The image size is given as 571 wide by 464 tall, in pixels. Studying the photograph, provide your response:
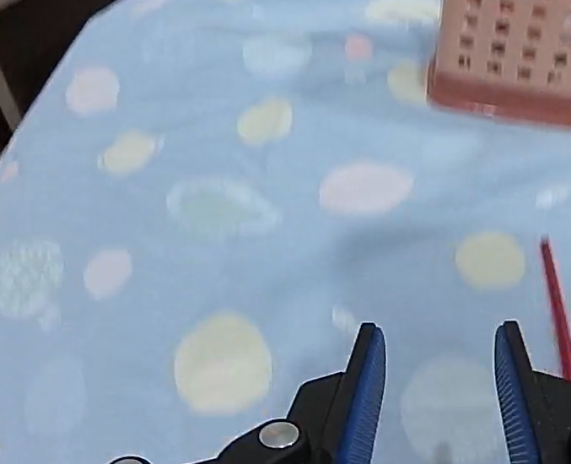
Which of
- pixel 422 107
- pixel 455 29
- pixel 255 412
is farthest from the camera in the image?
pixel 422 107

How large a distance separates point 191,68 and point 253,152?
0.10 metres

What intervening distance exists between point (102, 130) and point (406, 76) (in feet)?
0.69

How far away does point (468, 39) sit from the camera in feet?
0.91

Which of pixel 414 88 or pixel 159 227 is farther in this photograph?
pixel 414 88

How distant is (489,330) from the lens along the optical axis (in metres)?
0.22

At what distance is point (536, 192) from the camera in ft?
0.85

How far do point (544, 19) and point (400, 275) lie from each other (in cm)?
16.4

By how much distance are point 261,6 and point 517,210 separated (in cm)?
25.5

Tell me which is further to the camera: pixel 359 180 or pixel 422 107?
pixel 422 107

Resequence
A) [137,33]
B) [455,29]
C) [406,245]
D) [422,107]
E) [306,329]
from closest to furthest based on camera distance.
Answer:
[306,329] → [406,245] → [455,29] → [422,107] → [137,33]

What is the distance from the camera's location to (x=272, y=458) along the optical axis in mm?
77

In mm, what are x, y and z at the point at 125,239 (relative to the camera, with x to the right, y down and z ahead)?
(-90, 5, 279)

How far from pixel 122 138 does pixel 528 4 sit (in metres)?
0.26

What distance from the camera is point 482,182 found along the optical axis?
268mm

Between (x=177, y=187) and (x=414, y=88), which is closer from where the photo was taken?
(x=177, y=187)

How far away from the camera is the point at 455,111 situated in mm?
308

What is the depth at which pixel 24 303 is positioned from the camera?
10.26 inches

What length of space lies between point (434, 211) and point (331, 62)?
0.456 feet

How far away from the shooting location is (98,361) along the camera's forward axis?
0.771ft

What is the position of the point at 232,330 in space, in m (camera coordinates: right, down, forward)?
(-0.026, 0.045, 0.236)

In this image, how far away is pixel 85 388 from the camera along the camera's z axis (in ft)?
0.74

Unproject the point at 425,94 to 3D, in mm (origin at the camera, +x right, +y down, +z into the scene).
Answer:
(89, -90, 321)
